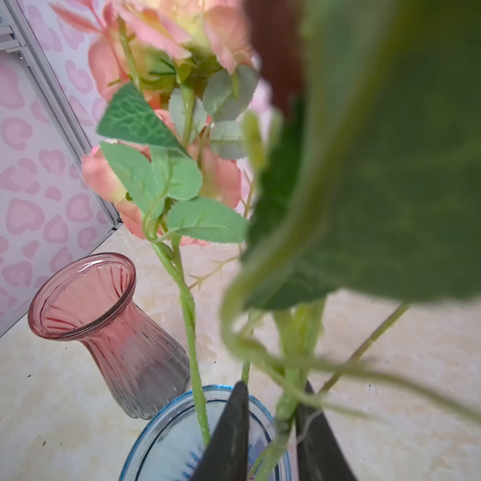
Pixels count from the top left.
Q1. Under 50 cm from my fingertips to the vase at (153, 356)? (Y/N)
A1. Y

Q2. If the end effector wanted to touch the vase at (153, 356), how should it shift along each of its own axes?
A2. left: 13.9 cm, down: 17.7 cm, forward: 17.4 cm

